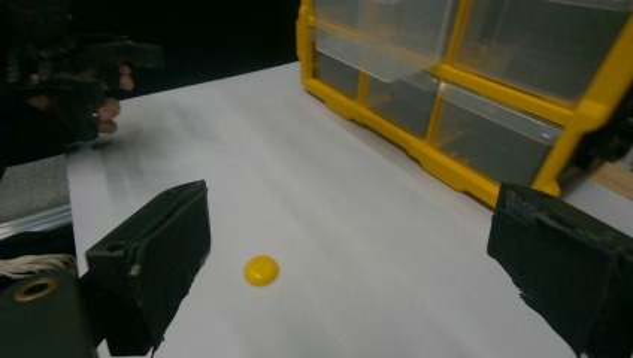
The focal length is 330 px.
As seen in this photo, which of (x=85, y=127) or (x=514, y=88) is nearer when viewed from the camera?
(x=514, y=88)

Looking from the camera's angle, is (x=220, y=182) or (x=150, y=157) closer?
(x=220, y=182)

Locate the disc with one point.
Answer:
(262, 269)

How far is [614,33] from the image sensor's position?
213 mm

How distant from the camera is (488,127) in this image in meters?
0.31

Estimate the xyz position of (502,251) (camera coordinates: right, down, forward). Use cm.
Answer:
(4.8, 1.9, 8.3)

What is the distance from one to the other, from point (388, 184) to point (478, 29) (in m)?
0.17

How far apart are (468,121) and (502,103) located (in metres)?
0.04

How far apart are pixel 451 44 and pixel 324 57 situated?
224 millimetres

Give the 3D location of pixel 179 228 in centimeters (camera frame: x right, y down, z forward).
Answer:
(-3.0, 1.1, 7.2)

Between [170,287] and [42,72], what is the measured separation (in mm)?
327

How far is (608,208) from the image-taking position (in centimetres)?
33.4

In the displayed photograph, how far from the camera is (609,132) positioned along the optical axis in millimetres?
289

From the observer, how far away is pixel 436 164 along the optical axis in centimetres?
36.7

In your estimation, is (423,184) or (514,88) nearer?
(514,88)

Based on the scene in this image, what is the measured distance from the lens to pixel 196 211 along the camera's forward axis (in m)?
0.08

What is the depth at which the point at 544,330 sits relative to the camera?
0.778ft

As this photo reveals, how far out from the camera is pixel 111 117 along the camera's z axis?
14.89 inches
